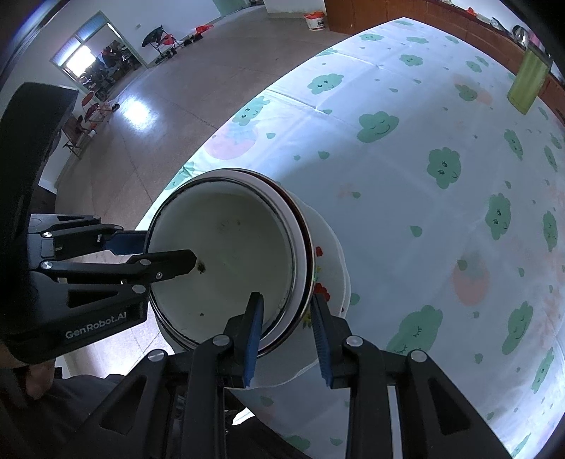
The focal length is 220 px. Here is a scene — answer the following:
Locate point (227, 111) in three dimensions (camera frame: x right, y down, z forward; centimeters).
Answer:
(-47.5, -108.7, 150.7)

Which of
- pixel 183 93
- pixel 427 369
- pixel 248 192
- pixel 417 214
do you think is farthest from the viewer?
pixel 183 93

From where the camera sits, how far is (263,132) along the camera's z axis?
0.262 meters

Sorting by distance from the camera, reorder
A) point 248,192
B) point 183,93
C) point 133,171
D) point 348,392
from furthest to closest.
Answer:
1. point 183,93
2. point 133,171
3. point 348,392
4. point 248,192

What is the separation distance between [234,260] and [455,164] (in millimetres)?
264

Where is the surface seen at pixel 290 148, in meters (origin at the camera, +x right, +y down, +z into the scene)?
(0.006, -0.115, 0.244)

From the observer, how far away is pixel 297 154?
0.239 m

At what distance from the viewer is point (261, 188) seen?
0.119 m

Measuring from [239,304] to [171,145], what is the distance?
1.945 m

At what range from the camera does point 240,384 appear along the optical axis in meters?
0.063

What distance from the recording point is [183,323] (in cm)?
13.5

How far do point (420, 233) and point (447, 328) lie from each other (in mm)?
98

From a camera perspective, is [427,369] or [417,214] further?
[417,214]

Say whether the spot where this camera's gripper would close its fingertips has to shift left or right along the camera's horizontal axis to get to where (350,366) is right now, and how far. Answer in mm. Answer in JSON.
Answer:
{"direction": "right", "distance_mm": 23}

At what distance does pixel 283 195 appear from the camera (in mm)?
119

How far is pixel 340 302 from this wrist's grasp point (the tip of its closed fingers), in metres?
0.044

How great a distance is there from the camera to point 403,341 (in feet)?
0.534

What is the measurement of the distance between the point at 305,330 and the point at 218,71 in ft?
8.833

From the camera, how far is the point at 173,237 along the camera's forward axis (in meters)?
0.146

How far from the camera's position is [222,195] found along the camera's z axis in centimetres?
13.6

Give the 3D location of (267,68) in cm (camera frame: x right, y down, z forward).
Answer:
(-16.6, -166.5, 157.2)

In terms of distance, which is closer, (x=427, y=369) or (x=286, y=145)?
(x=427, y=369)

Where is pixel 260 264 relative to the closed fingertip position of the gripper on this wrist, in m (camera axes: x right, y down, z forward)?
(-0.018, -0.022, 0.025)

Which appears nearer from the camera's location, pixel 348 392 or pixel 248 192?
pixel 248 192

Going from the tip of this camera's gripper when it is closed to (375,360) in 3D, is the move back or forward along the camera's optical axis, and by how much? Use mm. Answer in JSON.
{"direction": "back", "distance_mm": 65}

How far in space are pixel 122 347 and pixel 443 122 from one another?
2.002 metres

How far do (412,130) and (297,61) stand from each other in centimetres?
204.4
